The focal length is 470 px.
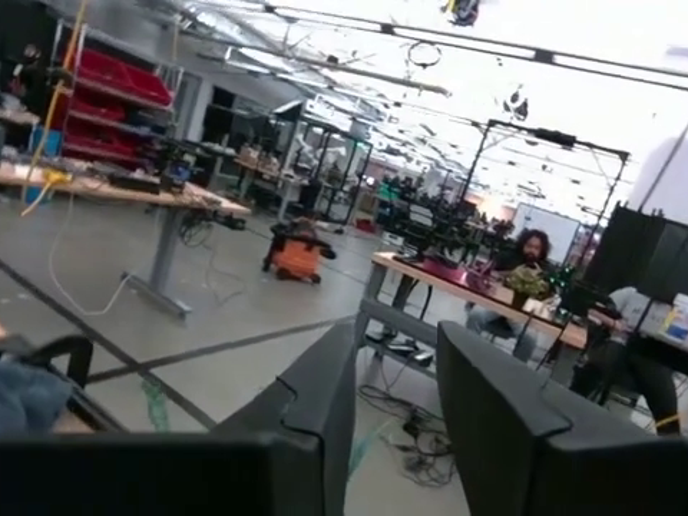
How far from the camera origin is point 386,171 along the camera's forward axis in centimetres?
537.2

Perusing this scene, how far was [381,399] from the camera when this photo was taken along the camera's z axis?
2.75m

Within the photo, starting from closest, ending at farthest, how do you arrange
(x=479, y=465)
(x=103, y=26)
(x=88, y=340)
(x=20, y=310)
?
(x=479, y=465), (x=88, y=340), (x=20, y=310), (x=103, y=26)

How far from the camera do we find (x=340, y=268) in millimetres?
5368

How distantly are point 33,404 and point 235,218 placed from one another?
103.41 inches

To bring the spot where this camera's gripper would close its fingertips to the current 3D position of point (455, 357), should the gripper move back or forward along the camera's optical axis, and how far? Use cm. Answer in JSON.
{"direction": "back", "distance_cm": 2.1}

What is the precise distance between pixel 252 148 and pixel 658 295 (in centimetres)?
453.4

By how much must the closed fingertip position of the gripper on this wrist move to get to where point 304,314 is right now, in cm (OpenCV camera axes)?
(-32.7, 43.6, 360.8)

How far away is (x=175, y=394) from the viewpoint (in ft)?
7.04

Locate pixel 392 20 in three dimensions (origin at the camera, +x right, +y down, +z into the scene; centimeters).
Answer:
(44.1, -217.6, 424.2)

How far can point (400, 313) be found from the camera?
2.73m

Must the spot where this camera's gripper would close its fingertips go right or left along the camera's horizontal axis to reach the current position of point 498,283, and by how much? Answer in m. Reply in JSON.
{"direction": "right", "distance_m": 0.884}

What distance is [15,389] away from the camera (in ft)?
1.75

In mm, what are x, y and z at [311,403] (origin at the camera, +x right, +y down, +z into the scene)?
(-5, 21, 66)

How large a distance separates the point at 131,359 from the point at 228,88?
4.08 m

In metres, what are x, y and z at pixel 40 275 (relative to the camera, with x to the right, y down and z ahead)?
(-1.880, 0.112, 2.863)

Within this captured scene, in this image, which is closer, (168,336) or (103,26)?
(168,336)

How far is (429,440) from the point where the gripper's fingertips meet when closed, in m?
2.56

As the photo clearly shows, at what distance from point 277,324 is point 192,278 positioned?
2.784 ft

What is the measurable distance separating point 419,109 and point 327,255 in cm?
192.6

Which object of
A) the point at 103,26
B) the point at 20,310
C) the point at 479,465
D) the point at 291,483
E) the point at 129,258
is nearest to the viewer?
the point at 291,483

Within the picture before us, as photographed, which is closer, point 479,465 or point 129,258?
point 479,465

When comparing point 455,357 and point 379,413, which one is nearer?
point 455,357

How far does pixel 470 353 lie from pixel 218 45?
19.761 feet

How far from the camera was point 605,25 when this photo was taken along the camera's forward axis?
3.52 meters

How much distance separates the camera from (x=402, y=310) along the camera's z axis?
3050 mm

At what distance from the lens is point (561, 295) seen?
264.2cm
